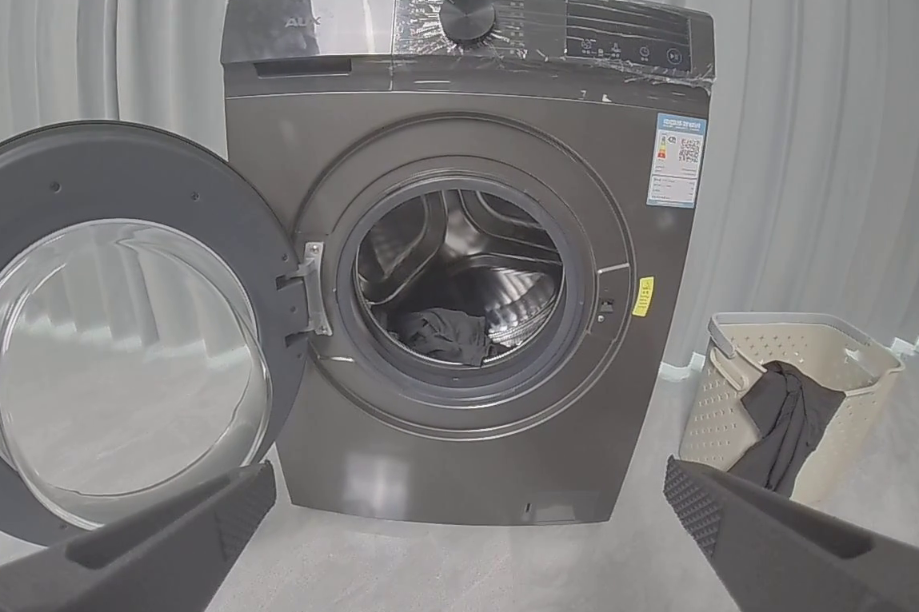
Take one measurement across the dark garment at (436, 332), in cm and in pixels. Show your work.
Actual span ≈ 18.2 cm
Edges: (392, 324), (488, 343)
Apparent span = √((488 − 392)² + (343 − 324)²) = 98 px
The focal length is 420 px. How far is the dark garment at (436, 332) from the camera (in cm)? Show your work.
Depth = focal length × actual span / apparent span = 420 × 18.2 / 98 = 78.0 cm
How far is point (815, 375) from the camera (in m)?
0.78
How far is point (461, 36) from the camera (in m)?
0.41
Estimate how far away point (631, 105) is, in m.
0.45
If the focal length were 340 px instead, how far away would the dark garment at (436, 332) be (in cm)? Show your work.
Depth = focal length × actual span / apparent span = 340 × 18.2 / 98 = 63.1 cm
